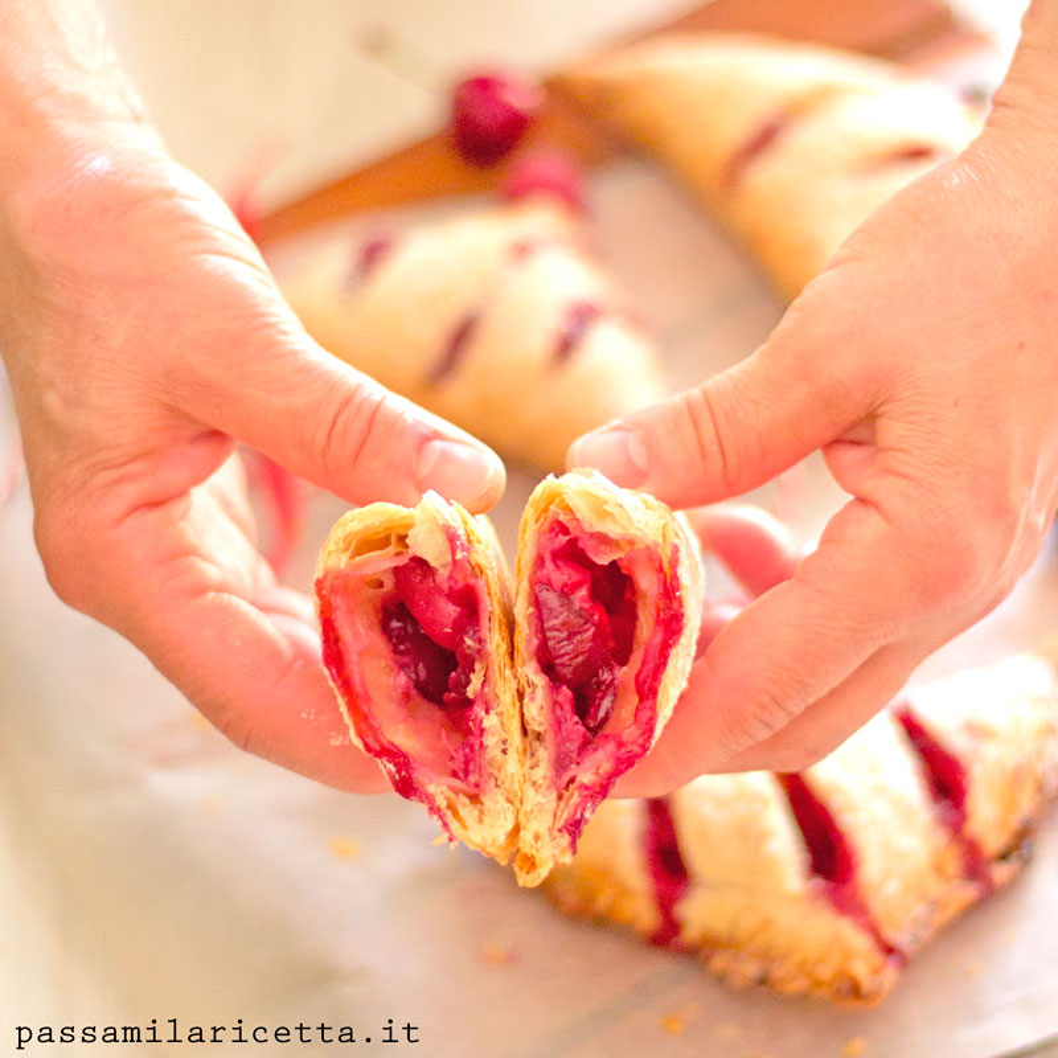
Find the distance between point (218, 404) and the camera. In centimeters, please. 35.6
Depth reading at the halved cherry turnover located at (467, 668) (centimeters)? 32.9
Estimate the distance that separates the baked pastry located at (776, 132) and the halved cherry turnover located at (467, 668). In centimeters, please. 31.6
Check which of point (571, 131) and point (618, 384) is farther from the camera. point (571, 131)
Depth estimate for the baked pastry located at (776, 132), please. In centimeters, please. 58.8
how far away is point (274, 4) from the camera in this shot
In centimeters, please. 66.1
